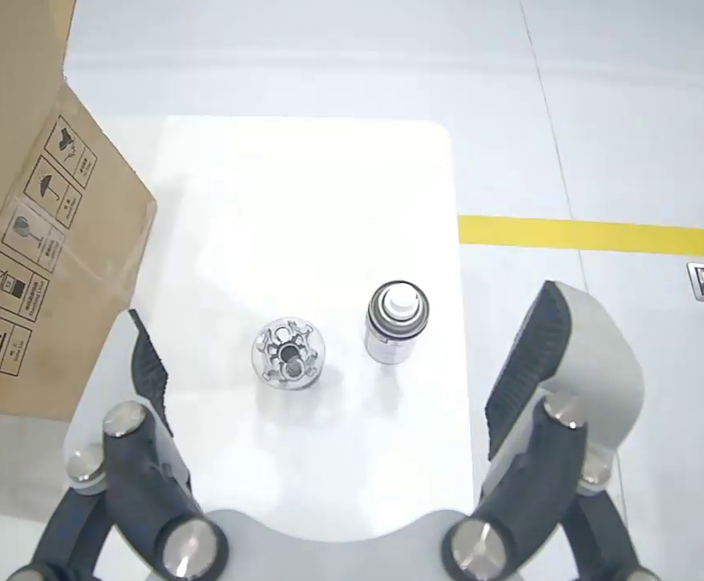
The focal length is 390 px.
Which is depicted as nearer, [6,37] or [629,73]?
[6,37]

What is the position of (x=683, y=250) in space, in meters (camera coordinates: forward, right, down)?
(1.105, 0.997, -0.111)

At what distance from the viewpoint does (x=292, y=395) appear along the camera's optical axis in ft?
1.15

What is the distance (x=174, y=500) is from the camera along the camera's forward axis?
0.222ft

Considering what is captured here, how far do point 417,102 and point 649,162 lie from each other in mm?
814

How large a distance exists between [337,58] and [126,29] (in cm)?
89.7

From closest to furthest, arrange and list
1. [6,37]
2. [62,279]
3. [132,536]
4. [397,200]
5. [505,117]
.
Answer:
[132,536]
[6,37]
[62,279]
[397,200]
[505,117]

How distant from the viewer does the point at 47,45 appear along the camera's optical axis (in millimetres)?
237

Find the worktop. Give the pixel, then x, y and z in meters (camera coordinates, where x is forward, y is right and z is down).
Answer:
(303, 191), at (0.424, -0.054, -0.104)

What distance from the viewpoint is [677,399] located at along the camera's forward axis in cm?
95.0

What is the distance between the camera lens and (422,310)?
0.28 meters

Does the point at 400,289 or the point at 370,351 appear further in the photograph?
the point at 370,351

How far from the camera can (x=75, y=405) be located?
32.3cm

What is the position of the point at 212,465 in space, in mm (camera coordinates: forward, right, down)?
(333, -118, 149)

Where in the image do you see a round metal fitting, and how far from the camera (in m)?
(286, 355), 0.306 m

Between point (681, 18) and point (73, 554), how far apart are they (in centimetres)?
244.2

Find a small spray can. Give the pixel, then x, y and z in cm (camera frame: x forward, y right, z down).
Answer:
(394, 322), at (27.1, 2.9, 2.6)

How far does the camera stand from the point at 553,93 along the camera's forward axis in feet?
4.42

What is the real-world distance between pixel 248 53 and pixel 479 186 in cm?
102.7

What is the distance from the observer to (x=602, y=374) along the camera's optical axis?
0.259 ft
